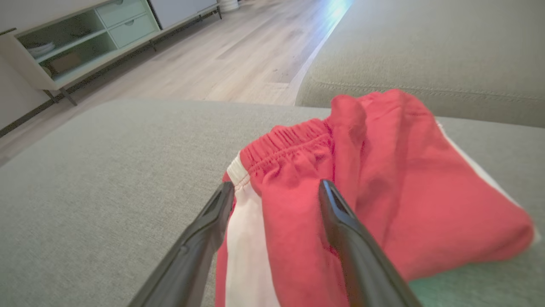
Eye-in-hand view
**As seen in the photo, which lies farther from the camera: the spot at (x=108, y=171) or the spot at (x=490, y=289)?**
spot at (x=108, y=171)

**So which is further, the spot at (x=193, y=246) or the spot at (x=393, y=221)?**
spot at (x=393, y=221)

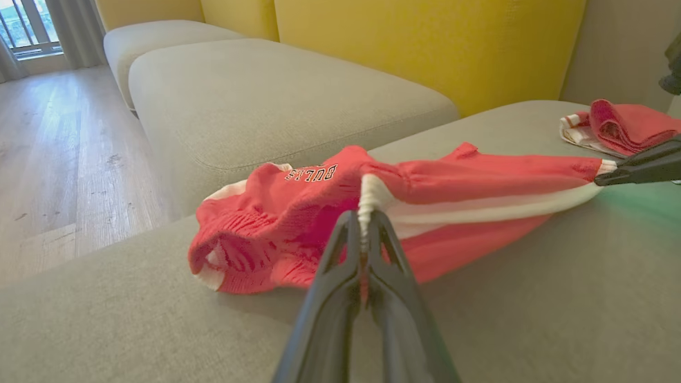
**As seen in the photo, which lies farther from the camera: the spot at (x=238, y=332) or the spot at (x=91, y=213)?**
spot at (x=91, y=213)

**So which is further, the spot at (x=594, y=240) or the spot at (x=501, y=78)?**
spot at (x=501, y=78)

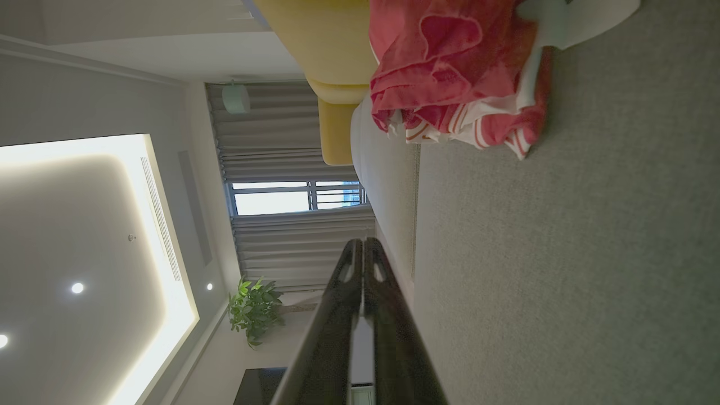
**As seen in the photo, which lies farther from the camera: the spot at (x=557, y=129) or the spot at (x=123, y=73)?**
spot at (x=123, y=73)

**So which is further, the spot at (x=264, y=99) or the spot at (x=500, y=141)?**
spot at (x=264, y=99)

